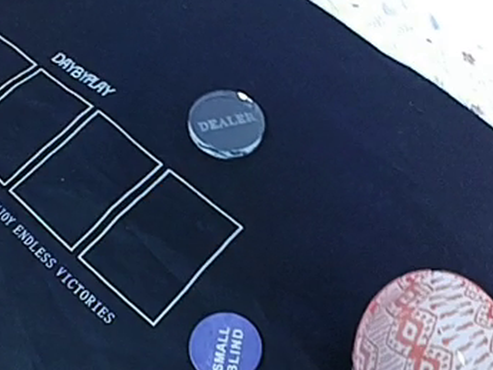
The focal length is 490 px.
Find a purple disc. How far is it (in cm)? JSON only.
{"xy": [226, 345], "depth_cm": 30.5}
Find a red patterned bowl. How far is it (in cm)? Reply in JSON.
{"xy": [435, 352], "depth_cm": 30.5}
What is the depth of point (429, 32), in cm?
47.0
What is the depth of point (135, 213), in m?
0.343
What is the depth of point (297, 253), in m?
0.341
